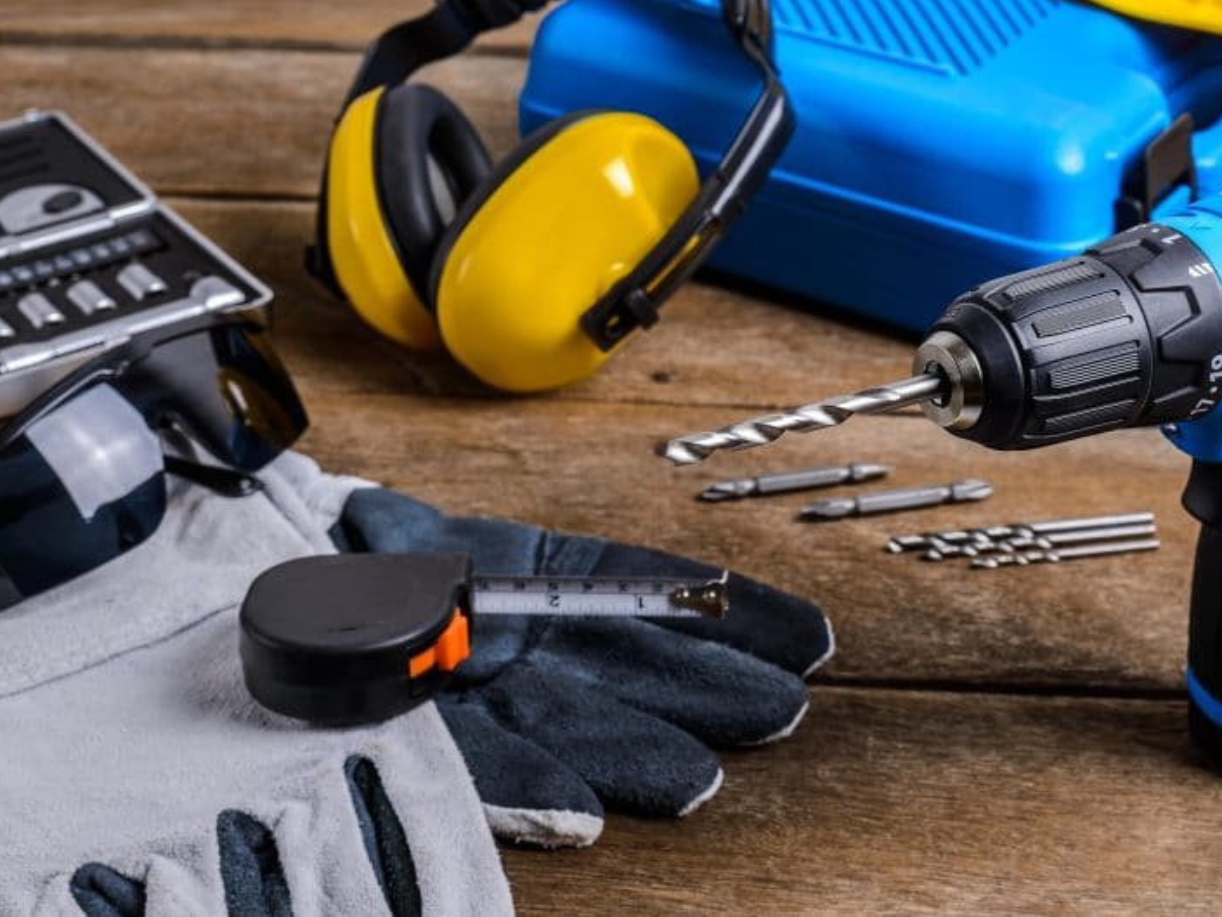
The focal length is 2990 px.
The distance from the camera to the tape measure comes out to thirty-two inches.
Judging by eye, the work glove at 600,676 is thirty-four inches from the camera.
The drill bit at 806,420 has a depth from the camera of twenty-nine inches.
